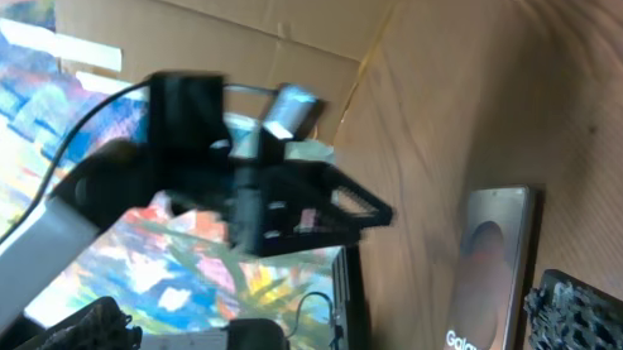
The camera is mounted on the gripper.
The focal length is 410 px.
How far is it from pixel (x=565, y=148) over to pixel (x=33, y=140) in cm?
111.2 cm

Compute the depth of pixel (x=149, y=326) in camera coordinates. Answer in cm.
153.6 cm

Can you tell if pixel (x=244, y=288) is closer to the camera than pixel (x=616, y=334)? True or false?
false

